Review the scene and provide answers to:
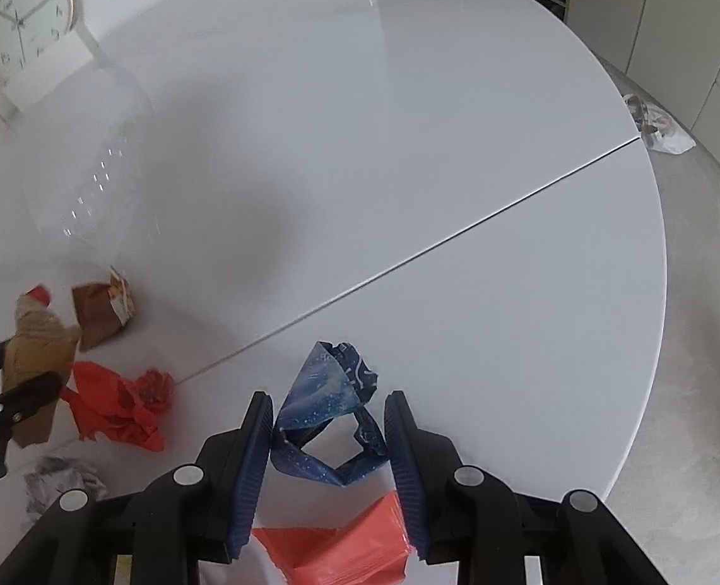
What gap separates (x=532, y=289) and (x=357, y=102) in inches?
8.11

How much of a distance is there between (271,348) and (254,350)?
0.011 meters

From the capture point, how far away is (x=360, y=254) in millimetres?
238

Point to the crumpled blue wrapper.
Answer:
(328, 428)

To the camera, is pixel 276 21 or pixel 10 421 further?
pixel 276 21

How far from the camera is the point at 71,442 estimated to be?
0.208m

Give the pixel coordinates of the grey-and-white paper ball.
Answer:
[63, 484]

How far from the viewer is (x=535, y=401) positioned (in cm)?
18.7

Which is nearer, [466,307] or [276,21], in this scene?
[466,307]

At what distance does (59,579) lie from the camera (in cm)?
3.6

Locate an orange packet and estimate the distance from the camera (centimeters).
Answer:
(346, 553), 13.8 centimeters

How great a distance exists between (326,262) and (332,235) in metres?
0.020

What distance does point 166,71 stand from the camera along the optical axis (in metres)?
0.395

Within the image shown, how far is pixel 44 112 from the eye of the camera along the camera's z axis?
45.9cm

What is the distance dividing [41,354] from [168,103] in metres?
0.314

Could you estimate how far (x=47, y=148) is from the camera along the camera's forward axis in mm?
389

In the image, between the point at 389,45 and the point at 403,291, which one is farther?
the point at 389,45

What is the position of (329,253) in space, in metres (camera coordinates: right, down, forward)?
(-0.019, -0.024, 0.241)

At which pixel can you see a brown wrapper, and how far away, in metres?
[100,310], 0.238 metres

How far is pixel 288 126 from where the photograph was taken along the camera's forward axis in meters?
0.300

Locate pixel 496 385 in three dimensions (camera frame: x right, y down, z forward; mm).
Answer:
(73, 48, 194)
